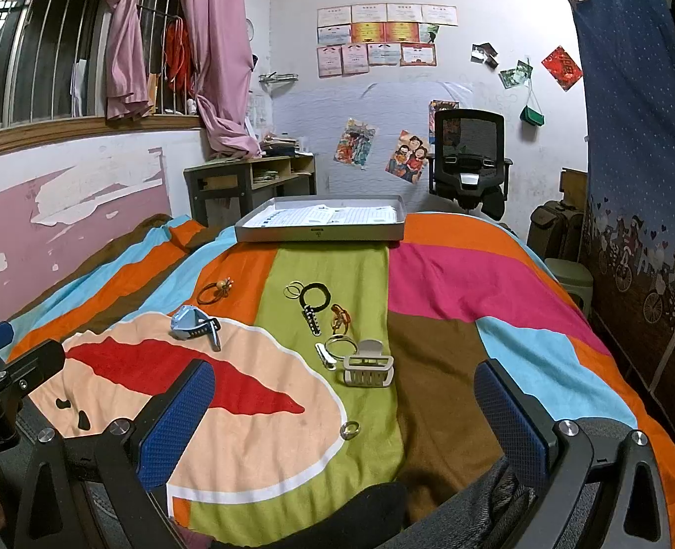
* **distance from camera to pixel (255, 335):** 0.419 meters
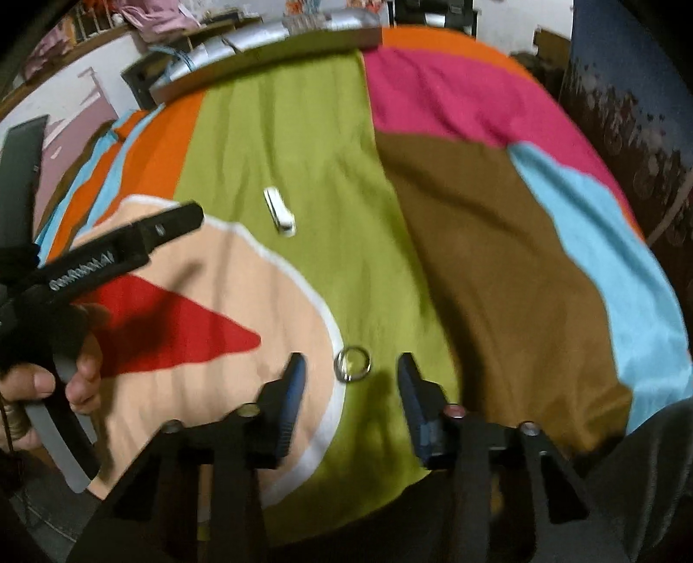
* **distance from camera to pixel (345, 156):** 0.236 meters
